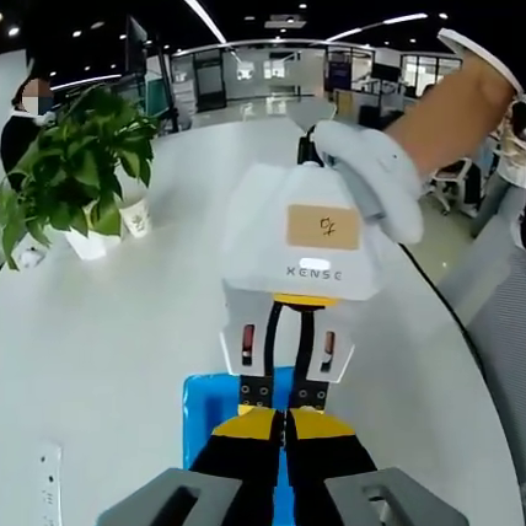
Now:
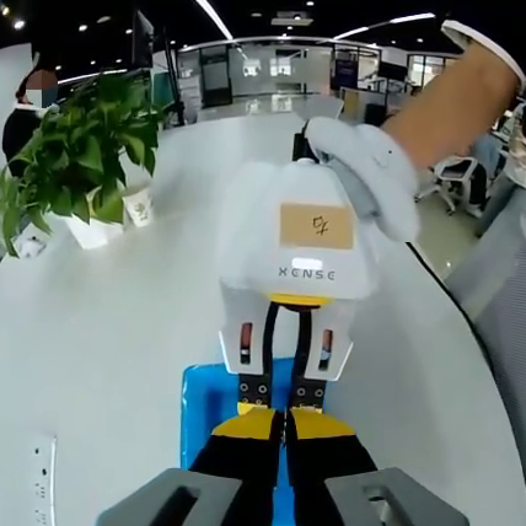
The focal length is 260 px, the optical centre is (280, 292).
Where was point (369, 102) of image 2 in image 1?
[363, 104]
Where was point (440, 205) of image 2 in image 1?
[435, 206]
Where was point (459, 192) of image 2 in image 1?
[453, 192]
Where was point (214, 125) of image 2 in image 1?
[208, 132]
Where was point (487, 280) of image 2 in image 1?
[478, 285]
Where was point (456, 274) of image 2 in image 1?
[451, 277]
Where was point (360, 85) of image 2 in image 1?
[354, 86]
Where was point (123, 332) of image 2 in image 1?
[124, 343]
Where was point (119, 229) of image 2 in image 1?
[117, 240]
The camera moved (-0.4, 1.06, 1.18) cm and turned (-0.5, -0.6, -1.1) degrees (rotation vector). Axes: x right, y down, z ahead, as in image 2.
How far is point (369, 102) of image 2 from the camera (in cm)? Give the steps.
In image 1: (363, 104)
Lens distortion: too large to triangulate
Depth ~ 358.1 cm
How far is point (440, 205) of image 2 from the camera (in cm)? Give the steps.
In image 1: (435, 206)
Lens distortion: too large to triangulate
Depth ~ 194.4 cm
